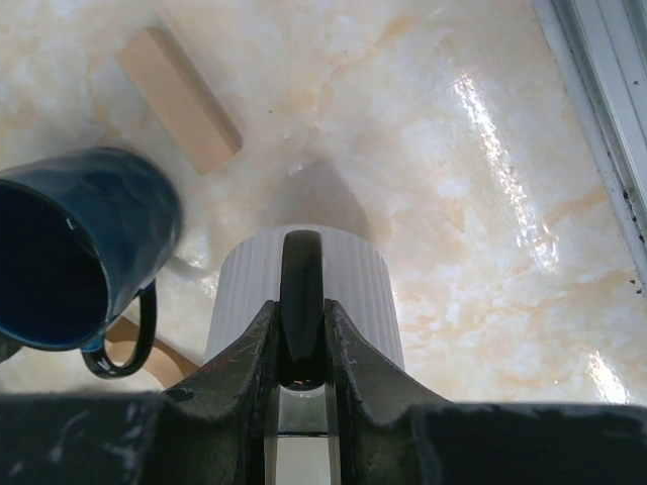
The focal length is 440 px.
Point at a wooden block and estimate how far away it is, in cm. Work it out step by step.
Position in the image: (181, 96)
Edge pixels: (135, 35), (225, 160)
Span in the image = sqrt((225 - 135)**2 + (160 - 35)**2) = 154 px
Real span ~ 7.5 cm
Distance = focal length * real span / span in the image = 440 * 7.5 / 154 = 21.4 cm
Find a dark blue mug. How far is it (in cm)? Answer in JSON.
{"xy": [39, 253], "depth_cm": 24.8}
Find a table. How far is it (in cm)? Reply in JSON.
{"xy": [454, 202], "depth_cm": 23.9}
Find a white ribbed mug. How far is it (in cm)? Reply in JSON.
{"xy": [363, 293], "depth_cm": 17.9}
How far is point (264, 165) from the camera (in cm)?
24.8
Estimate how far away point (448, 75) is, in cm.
21.4
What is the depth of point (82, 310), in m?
0.239
